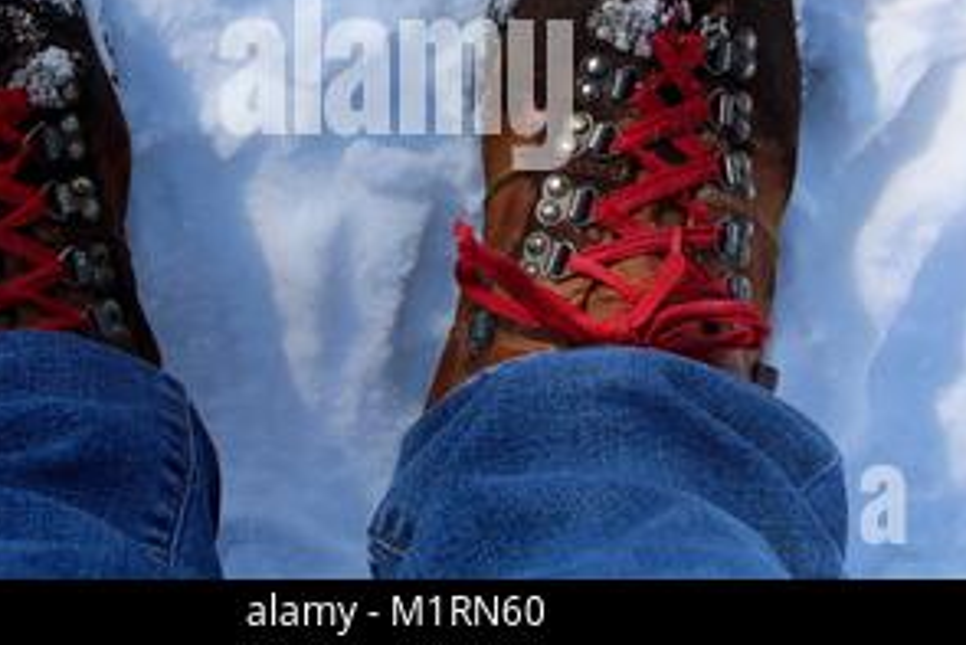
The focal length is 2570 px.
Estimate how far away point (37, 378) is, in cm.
86.5
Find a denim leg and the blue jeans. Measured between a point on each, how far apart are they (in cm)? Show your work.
Denim leg: at (610, 476), depth ≈ 80.6 cm
Blue jeans: at (440, 518), depth ≈ 81.7 cm
Gap in the image plane ≈ 5.5 cm
Depth gap = 81.7 - 80.6 = 1.1 cm
Distance = sqrt(gap in the image plane^2 + depth gap^2) = sqrt(5.5^2 + 1.1^2) = 5.6 cm
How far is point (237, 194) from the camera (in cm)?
96.6
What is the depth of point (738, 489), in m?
0.824
